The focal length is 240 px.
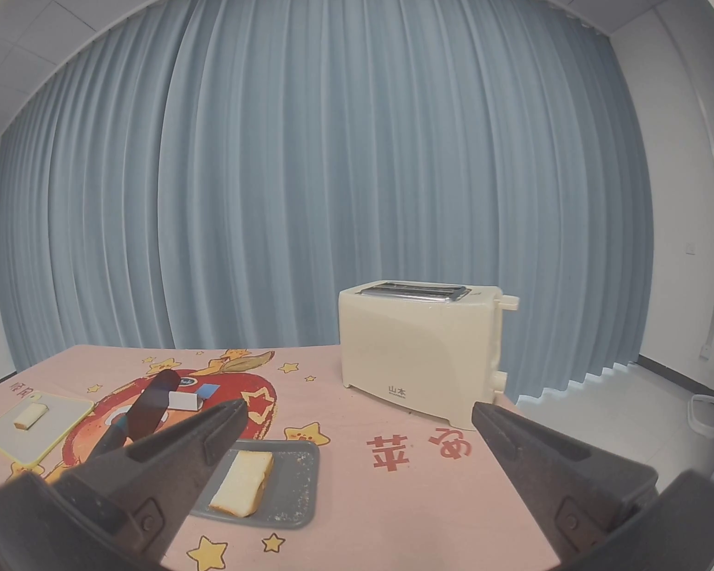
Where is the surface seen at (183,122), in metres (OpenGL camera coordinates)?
(-0.851, 0.799, -0.877)

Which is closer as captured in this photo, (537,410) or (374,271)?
(374,271)

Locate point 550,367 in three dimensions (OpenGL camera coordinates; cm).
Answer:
(120.0, -51.1, -119.2)

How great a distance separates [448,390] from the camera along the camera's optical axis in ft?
0.86

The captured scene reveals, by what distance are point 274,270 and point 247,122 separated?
692 mm

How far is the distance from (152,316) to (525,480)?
1.47m

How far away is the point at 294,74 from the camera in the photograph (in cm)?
87.9

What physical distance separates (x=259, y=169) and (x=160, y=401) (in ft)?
3.15

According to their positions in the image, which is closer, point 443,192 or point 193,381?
point 193,381

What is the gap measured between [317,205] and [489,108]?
97.9cm

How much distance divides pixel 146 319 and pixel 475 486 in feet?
4.89

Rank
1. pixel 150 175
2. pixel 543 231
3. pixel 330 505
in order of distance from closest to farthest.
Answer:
pixel 330 505, pixel 150 175, pixel 543 231

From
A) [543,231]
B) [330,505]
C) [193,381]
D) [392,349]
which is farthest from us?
[543,231]

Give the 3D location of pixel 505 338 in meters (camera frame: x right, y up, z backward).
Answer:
(0.785, -0.278, -1.132)

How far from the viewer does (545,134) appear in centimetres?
95.0

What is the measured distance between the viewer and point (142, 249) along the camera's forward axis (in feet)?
3.11

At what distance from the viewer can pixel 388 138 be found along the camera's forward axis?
0.95m

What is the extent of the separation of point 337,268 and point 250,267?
1.264 ft

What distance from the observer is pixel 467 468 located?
20.0 centimetres

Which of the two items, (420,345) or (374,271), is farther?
(374,271)

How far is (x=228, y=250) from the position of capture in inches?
40.19

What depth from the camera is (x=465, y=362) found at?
0.816 feet

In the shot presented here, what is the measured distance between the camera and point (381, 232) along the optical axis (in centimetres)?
100.5
